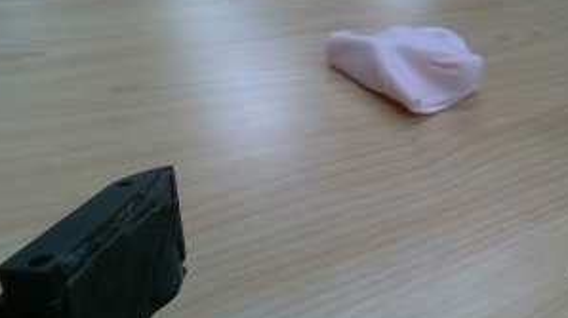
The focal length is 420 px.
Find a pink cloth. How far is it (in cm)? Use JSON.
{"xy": [414, 63], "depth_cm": 25.4}
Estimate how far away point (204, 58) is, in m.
0.272
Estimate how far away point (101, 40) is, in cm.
27.2
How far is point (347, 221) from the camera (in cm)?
18.7
